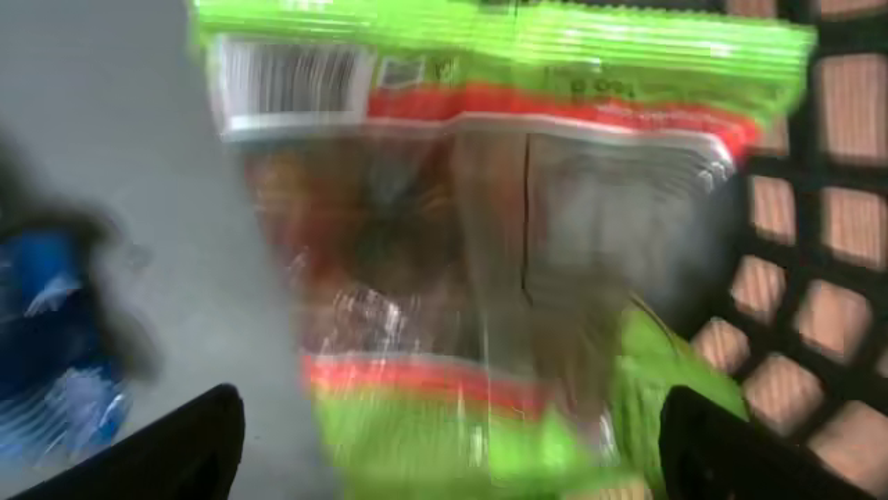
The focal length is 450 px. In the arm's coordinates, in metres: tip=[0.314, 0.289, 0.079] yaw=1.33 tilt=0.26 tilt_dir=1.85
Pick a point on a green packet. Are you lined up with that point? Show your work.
Green packet: pixel (486, 150)
Going straight down, the gripper lands at: (408, 313)
Offset right in the image: about 0.023 m
Offset up in the image: about 0.049 m
Image right, in the arm's axes = (cos(yaw), sin(yaw)) = (cos(1.33), sin(1.33)) = (0.238, 0.971)
Image up, in the arm's axes = (-sin(yaw), cos(yaw)) = (-0.971, 0.238)
Move = offset right * image right + offset up * image up = 0.023 * (0.238, 0.971) + 0.049 * (-0.971, 0.238) = (-0.042, 0.034) m
New position = tip + move = (0.314, 0.289) + (-0.042, 0.034) = (0.272, 0.323) m
Distance to move = sqrt((-0.042)^2 + 0.034^2) = 0.054 m
Lined up (within 0.02 m)? 0.054 >= 0.02, so no
